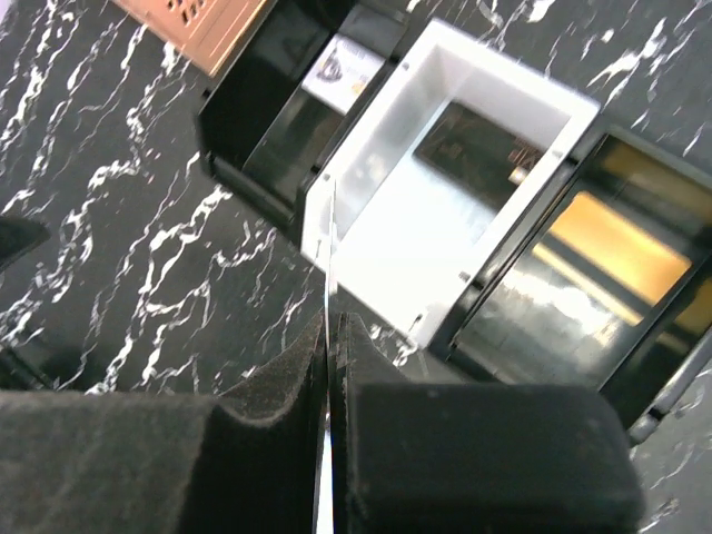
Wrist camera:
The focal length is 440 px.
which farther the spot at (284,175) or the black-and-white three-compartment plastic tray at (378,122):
the spot at (284,175)
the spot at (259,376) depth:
8.9 cm
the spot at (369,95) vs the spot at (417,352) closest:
the spot at (369,95)
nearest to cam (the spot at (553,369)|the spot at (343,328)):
the spot at (343,328)
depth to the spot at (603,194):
30.6 cm
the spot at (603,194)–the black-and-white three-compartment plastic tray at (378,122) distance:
16.6 cm
